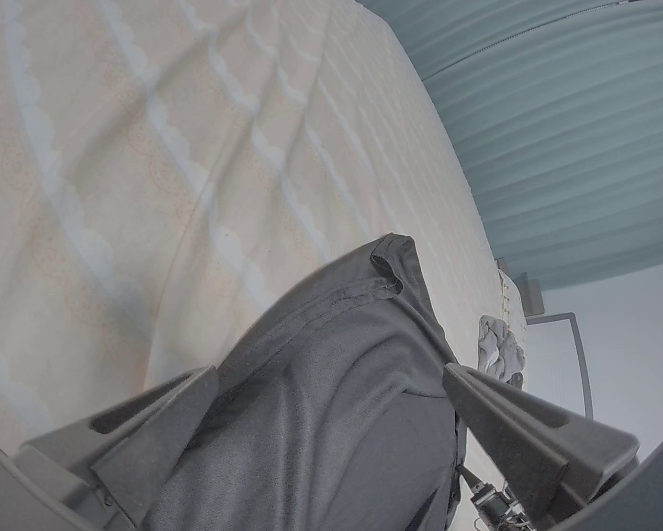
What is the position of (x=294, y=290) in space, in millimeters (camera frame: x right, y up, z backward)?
(-26, -18, -178)

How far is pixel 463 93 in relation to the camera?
43.91 inches

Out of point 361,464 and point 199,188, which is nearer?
point 199,188

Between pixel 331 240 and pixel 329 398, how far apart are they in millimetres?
132

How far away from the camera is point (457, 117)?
3.986ft

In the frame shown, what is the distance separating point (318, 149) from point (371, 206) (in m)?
0.10

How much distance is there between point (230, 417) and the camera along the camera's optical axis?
124 millimetres

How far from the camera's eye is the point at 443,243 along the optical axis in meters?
0.50

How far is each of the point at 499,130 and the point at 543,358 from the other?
136.4 cm

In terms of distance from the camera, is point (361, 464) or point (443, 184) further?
point (443, 184)

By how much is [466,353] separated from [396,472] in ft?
1.17

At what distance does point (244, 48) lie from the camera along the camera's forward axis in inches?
6.81

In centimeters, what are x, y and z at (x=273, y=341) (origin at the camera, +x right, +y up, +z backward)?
(-3.6, -4.8, -15.2)

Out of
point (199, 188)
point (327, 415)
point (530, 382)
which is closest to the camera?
point (199, 188)

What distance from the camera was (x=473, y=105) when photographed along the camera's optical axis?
3.708 feet

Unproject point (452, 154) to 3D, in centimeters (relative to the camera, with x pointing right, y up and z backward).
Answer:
(52.8, 47.5, -95.3)

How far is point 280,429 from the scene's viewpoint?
0.478ft

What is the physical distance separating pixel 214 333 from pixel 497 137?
1.66 metres

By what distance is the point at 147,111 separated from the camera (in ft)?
0.37

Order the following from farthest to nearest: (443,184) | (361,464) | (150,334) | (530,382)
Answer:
1. (530,382)
2. (443,184)
3. (361,464)
4. (150,334)

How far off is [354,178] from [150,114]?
0.698 ft

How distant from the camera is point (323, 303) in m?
0.19
